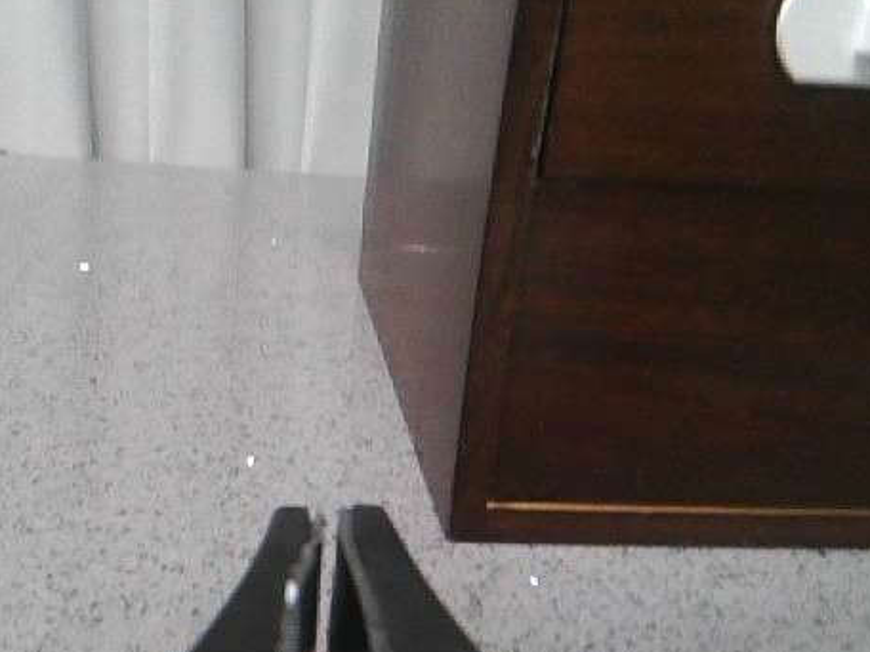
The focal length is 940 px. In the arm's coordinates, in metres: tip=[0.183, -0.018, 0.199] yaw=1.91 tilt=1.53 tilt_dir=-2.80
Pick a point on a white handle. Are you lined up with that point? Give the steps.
White handle: at (859, 25)
Where the gripper would land if lowered straight down: below the image
Gap right in the image ≈ 0.134 m
Gap up in the image ≈ 0.157 m
Image right, in the arm's axes = (cos(yaw), sin(yaw)) = (cos(1.91), sin(1.91)) = (-0.333, 0.943)
Image up, in the arm's axes = (-sin(yaw), cos(yaw)) = (-0.943, -0.333)
Move = gap right · image right + gap up · image up = 0.134 · (-0.333, 0.943) + 0.157 · (-0.943, -0.333) = (-0.193, 0.074) m
New position = tip + move = (0.183, -0.018) + (-0.193, 0.074) = (-0.010, 0.056) m
Length of the move = √((-0.193)² + 0.074²) = 0.207 m
Lined up (within 0.02 m)? 0.207 ≥ 0.02, so no
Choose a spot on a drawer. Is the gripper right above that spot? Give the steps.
Drawer: at (672, 92)
Where the gripper would land if lowered straight down: below the image
Gap right in the image ≈ 0.090 m
Gap up in the image ≈ 0.160 m
Image right, in the arm's axes = (cos(yaw), sin(yaw)) = (cos(1.91), sin(1.91)) = (-0.333, 0.943)
Image up, in the arm's axes = (-sin(yaw), cos(yaw)) = (-0.943, -0.333)
Move = gap right · image right + gap up · image up = 0.090 · (-0.333, 0.943) + 0.160 · (-0.943, -0.333) = (-0.181, 0.032) m
New position = tip + move = (0.183, -0.018) + (-0.181, 0.032) = (0.002, 0.014) m
Length of the move = √((-0.181)² + 0.032²) = 0.184 m
Lined up (within 0.02 m)? 0.184 ≥ 0.02, so no
